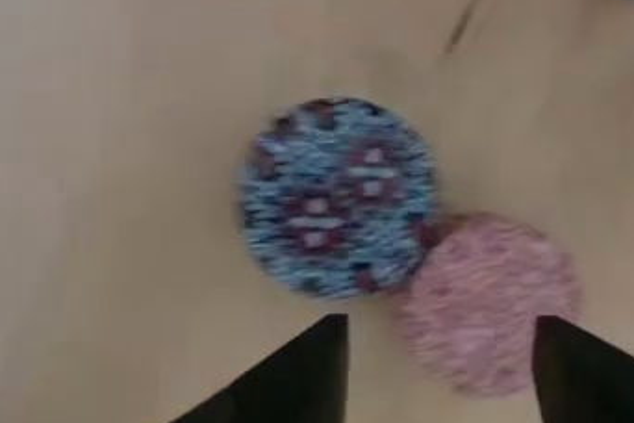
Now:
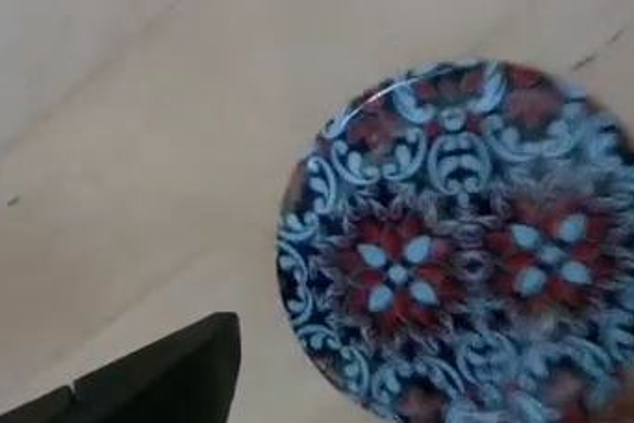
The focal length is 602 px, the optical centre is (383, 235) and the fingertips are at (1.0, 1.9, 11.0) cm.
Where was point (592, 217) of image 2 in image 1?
[380, 147]
